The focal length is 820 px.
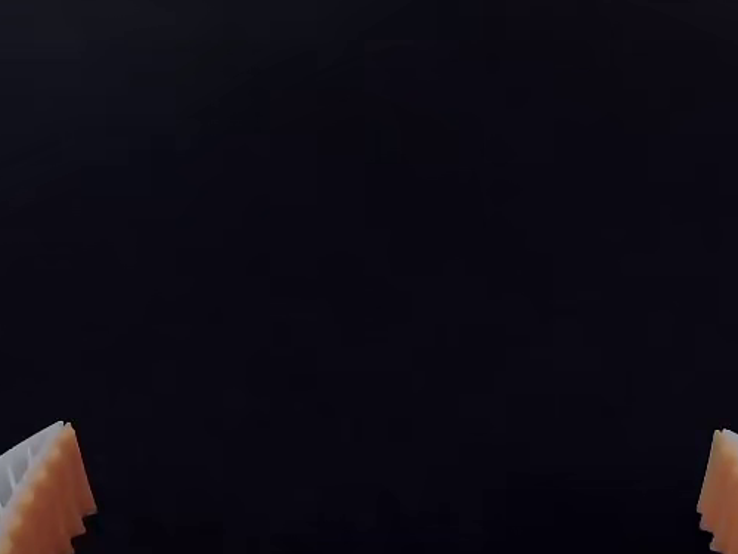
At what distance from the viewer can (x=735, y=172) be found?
0.353 metres

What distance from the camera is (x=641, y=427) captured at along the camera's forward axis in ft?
0.852

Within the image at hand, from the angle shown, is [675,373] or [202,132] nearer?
[675,373]

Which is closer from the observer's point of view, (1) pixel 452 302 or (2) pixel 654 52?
(1) pixel 452 302

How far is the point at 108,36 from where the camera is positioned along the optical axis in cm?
44.1

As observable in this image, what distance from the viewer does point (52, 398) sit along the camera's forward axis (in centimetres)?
27.1

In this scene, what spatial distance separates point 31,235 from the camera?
328mm

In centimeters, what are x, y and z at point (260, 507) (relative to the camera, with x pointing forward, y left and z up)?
(24.3, 3.4, -7.1)

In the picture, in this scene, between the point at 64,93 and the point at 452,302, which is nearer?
the point at 452,302

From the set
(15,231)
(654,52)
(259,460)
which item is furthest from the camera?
(654,52)

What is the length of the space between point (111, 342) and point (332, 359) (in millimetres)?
84

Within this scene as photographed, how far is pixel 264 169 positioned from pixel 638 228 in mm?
162

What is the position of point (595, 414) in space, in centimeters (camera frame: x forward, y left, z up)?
(26.4, -7.6, -4.6)

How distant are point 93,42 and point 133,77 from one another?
0.058m

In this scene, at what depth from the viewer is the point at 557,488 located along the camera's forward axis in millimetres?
245

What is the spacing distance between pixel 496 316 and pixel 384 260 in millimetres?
49

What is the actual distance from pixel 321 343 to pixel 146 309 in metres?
0.069

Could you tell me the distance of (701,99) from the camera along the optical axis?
15.50 inches

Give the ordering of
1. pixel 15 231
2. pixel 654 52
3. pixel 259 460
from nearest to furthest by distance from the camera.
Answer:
1. pixel 259 460
2. pixel 15 231
3. pixel 654 52

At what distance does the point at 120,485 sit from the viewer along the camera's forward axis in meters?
0.248

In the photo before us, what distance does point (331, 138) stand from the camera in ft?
1.200

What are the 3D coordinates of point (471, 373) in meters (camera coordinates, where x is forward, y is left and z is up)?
(0.277, -0.035, -0.033)

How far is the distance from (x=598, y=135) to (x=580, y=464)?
0.178m
